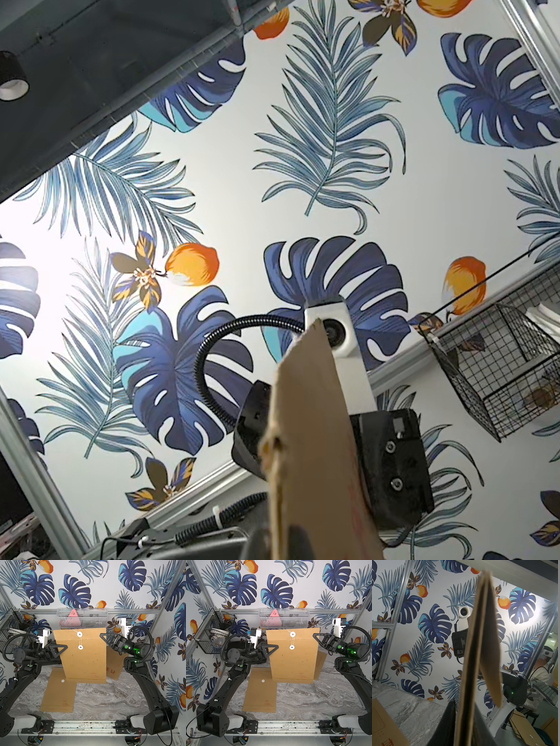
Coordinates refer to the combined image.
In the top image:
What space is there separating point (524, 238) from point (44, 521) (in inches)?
34.95

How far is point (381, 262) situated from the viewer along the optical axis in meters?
0.78

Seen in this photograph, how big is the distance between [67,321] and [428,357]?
593 millimetres

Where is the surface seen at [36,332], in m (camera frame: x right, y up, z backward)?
(-0.406, -0.080, -0.811)

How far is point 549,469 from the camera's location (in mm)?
786

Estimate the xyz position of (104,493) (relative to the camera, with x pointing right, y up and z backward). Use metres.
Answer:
(-0.293, -0.333, -0.814)

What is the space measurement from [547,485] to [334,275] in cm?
47.2

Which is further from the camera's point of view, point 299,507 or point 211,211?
point 211,211

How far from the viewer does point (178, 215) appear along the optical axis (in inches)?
31.39

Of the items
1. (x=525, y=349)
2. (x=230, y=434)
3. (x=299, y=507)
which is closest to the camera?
(x=299, y=507)

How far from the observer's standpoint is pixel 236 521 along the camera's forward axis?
0.47 meters

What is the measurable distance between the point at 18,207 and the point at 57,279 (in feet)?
0.42

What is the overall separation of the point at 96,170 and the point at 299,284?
376 millimetres

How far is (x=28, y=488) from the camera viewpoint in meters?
0.80

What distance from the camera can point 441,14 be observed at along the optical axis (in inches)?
30.30

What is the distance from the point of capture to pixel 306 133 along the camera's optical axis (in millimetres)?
784

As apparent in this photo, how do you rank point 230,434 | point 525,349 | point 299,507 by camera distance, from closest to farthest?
1. point 299,507
2. point 525,349
3. point 230,434

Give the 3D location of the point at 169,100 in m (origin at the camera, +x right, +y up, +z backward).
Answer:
(-0.181, 0.275, -0.794)

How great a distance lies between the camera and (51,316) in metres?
0.81

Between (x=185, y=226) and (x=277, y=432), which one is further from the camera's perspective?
(x=185, y=226)

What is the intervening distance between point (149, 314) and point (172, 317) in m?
0.04

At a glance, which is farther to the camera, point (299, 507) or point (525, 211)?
point (525, 211)

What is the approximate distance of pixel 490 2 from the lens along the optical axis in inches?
30.13
